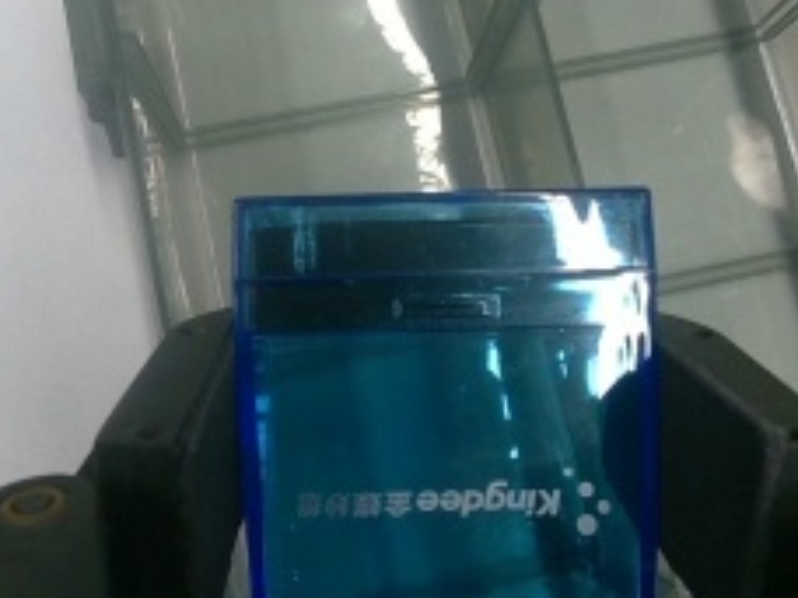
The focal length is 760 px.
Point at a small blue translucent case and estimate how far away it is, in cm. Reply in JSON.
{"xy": [446, 312], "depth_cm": 8.0}
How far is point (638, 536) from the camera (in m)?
0.08
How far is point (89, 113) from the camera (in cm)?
15.3
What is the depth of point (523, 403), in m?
0.08
